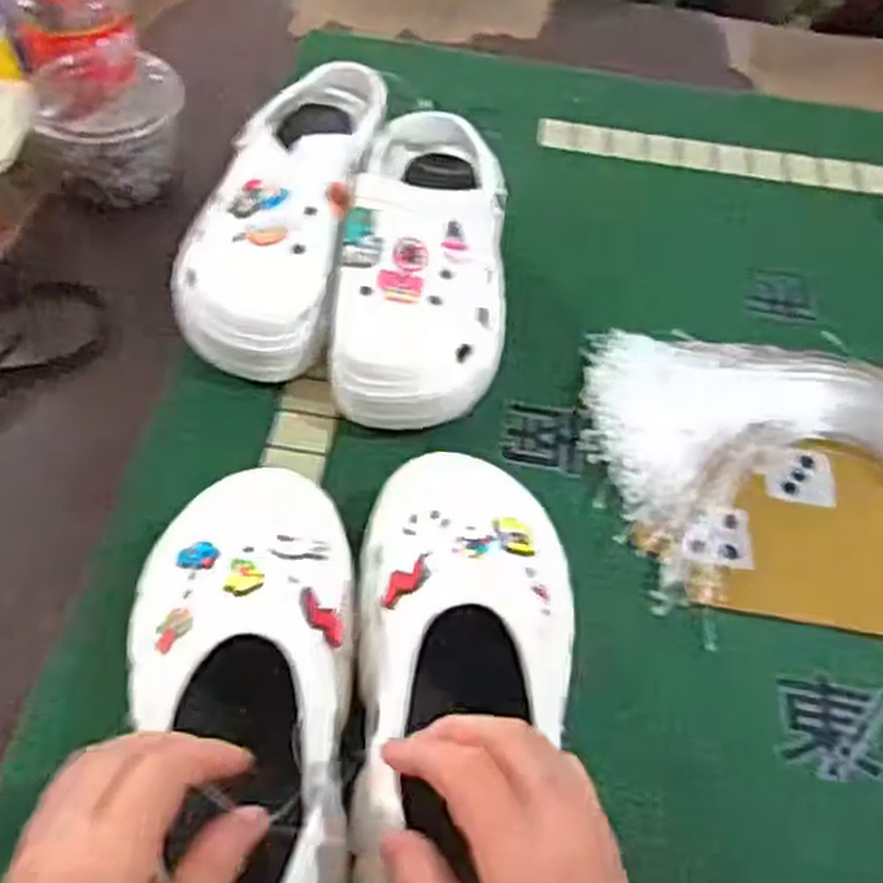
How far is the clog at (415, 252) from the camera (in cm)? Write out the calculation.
Edges: (438, 111), (407, 431)
Actual span ≈ 22.4 cm
Span in the image = √((438 − 407)² + (431 − 111)²) = 321 px
Focal length ≈ 940 px
Depth = focal length × actual span / span in the image = 940 × 22.4 / 321 = 65.6 cm
